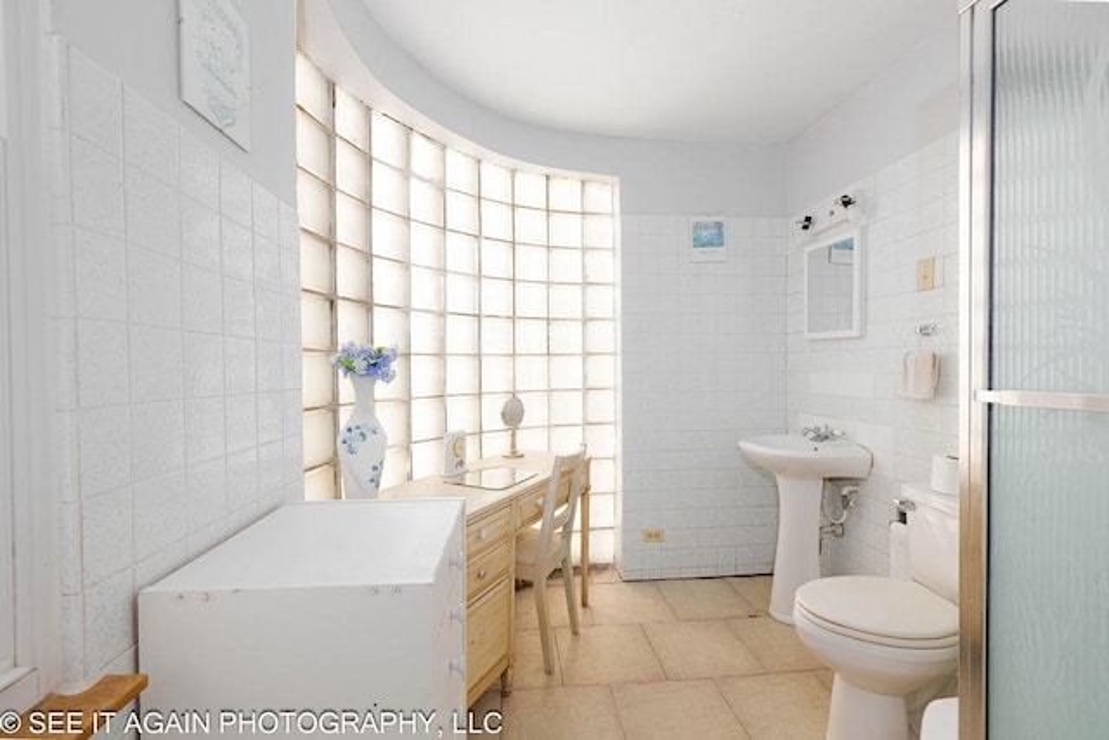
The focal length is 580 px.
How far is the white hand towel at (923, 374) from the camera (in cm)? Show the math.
Endpoints: (920, 349), (920, 399)
Actual size ≈ 19.3 cm
Size in the image = 399 - 349 = 50 px
Depth = focal length × actual size / size in the image = 580 × 19.3 / 50 = 223.9 cm
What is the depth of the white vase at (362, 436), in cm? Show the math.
Endpoints: (370, 377), (355, 498)
Actual size ≈ 38.0 cm
Size in the image = √((370 - 355)² + (498 - 377)²) = 122 px
Depth = focal length × actual size / size in the image = 580 × 38.0 / 122 = 180.7 cm
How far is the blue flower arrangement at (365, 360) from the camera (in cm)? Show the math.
Endpoints: (333, 357), (395, 366)
Actual size ≈ 19.8 cm
Size in the image = √((395 - 333)² + (366 - 357)²) = 63 px
Depth = focal length × actual size / size in the image = 580 × 19.8 / 63 = 182.3 cm
